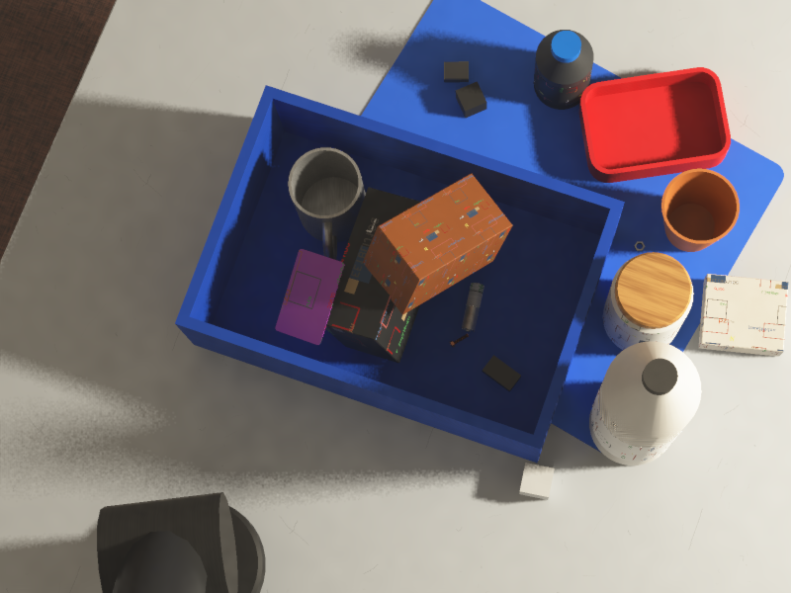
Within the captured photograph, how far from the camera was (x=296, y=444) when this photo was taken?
1880 mm

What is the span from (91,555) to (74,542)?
0.02 meters

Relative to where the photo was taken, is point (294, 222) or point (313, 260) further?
point (294, 222)

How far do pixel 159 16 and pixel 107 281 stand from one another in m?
0.30

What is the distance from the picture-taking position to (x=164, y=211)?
193.7 cm

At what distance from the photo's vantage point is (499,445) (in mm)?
1825

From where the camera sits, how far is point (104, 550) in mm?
1626

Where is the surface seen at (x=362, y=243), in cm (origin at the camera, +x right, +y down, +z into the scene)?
(-3.3, -5.3, 181.0)

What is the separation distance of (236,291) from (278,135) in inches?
6.70

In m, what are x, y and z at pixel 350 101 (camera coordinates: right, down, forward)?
(-0.049, -0.211, 1.952)

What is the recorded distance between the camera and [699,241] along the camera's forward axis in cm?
181.1

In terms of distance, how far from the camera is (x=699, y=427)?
186.3 centimetres

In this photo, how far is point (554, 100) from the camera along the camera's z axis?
190.9 cm

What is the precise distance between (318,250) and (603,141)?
0.32 m

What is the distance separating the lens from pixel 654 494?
185.1 cm
